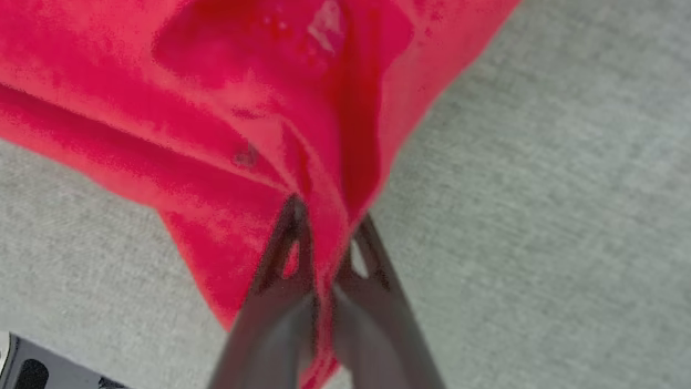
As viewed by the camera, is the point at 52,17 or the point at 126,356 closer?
the point at 52,17

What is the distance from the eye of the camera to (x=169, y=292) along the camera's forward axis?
13.4 cm

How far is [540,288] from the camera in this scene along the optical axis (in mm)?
120

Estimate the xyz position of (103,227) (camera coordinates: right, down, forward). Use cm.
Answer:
(-5.9, 0.8, 12.9)

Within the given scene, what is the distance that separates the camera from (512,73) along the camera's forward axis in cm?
10.3

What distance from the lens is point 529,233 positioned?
0.12m

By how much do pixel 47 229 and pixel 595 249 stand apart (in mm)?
128

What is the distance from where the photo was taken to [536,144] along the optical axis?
0.11 metres

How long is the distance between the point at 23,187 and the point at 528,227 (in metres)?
0.12

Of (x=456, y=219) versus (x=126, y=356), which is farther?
(x=126, y=356)

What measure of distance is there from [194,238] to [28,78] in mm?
48

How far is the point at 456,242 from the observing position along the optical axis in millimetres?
118

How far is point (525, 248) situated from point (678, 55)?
4.6 centimetres

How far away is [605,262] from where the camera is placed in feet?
0.38

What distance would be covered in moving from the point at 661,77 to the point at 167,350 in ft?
0.43

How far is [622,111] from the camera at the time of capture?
104 mm

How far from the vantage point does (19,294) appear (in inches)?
5.56

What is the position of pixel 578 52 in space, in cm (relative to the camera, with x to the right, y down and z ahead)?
(4.3, -2.6, 10.1)

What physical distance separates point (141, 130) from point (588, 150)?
0.09m

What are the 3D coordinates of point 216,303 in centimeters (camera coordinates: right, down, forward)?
(-3.0, 2.5, 12.5)

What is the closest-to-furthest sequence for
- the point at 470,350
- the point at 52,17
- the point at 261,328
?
the point at 261,328
the point at 52,17
the point at 470,350

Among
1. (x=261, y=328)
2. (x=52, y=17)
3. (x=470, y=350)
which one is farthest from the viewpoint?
(x=470, y=350)

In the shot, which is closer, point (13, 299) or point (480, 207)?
point (480, 207)
